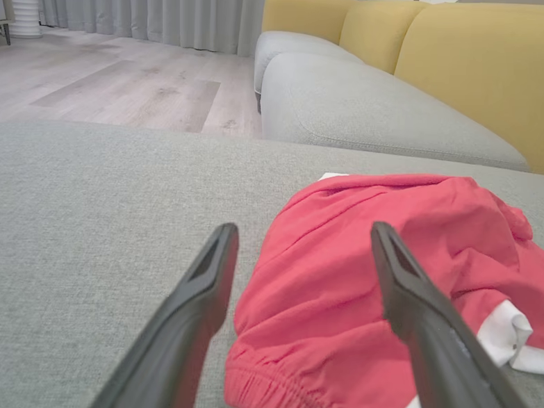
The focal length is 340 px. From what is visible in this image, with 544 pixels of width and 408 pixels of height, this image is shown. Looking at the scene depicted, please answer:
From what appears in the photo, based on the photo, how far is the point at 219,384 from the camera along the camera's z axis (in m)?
0.169

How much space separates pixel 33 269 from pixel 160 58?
2.952m

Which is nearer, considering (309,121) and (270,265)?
(270,265)

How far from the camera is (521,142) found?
80.4 cm

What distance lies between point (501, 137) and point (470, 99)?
214 mm

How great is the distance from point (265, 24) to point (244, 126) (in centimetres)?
150.7

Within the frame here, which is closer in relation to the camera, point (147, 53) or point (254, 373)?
point (254, 373)

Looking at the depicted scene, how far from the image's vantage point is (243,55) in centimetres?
360.6

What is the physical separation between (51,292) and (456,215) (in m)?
0.250

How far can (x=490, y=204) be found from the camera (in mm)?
226

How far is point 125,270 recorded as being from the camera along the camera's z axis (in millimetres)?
221

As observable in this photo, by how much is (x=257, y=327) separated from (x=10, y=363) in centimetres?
12.0

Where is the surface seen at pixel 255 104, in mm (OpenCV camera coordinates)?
(-94, -590, 2032)

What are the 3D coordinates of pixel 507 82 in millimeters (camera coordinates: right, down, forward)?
(651, -338, 873)

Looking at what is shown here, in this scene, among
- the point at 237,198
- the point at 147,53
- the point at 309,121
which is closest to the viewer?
the point at 237,198

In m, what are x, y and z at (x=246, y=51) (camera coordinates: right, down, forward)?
(-0.263, -1.611, 3.604)

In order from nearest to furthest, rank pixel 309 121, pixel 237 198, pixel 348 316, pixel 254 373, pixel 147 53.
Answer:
pixel 254 373, pixel 348 316, pixel 237 198, pixel 309 121, pixel 147 53

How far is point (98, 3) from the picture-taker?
335.1 cm

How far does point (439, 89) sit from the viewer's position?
1.214 m

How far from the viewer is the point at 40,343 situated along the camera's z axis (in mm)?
177

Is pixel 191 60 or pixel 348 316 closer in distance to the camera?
pixel 348 316

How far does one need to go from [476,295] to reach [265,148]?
29.6 centimetres

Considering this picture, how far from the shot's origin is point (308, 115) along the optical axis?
72.2 cm
